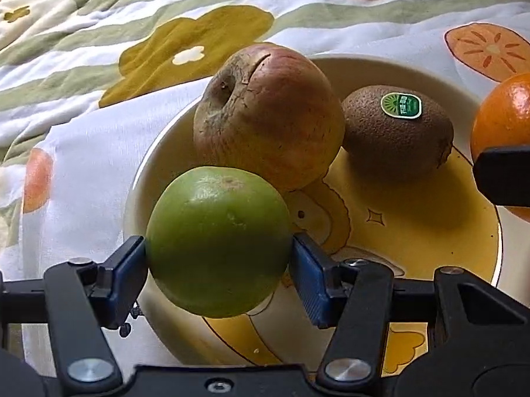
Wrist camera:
If someone wrongly assumed the kiwi at column 397, row 132 and the green fruit at column 218, row 238 were equally far from the camera, would they overestimate or underestimate how big the kiwi at column 397, row 132 is compared with the green fruit at column 218, row 238? underestimate
In standard image coordinates, where y grows downward, which of the kiwi at column 397, row 132 or the green fruit at column 218, row 238 has the smaller y value? the kiwi
Does the green fruit at column 218, row 238 sit sideways between the kiwi at column 397, row 132 and the image's right edge? no
Would the kiwi at column 397, row 132 sit on the left once the photo is rotated through 180 degrees? yes
